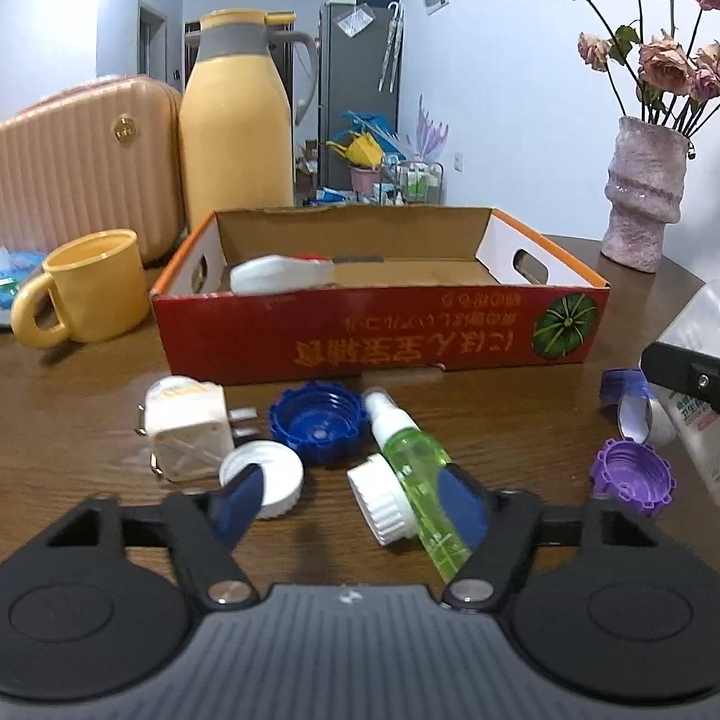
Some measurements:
**Question:** Which direction, right or left, in the image should the blue cap located at 321,421 be carried to place it onto the purple cap located at 629,473?
**Answer:** right

**Question:** Would rotating the camera to the right push the purple cap located at 629,473 further from the centre of view?
**Answer:** no

